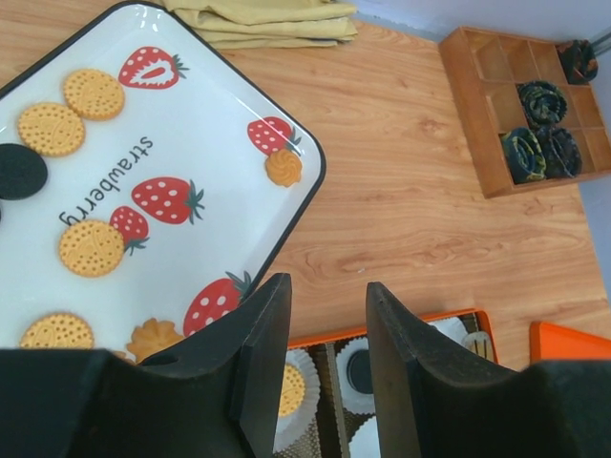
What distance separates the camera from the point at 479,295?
558 mm

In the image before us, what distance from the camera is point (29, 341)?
1.046 ft

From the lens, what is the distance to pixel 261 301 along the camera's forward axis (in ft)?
0.37

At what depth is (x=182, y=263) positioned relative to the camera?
38.8 cm

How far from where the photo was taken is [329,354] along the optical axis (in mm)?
404

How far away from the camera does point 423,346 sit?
0.267 feet

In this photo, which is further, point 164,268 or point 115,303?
point 164,268

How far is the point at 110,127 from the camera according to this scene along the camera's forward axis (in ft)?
1.27

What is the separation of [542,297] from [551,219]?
0.14m

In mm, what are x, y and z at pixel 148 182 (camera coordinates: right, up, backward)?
(-146, 43, -392)

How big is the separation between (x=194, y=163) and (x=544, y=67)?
64.2 cm

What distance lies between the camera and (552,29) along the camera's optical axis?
697 millimetres

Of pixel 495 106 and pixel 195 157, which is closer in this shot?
pixel 195 157

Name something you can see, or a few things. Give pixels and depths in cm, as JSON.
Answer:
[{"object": "black cookie", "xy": [359, 372], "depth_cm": 42.9}, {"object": "white strawberry plate", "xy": [203, 124], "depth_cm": 43.1}]

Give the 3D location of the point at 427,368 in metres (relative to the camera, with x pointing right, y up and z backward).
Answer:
(0.020, -0.023, -0.066)

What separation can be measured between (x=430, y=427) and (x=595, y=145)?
0.86 m

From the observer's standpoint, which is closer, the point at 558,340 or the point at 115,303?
the point at 115,303

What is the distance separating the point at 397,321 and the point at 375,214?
41.8 centimetres
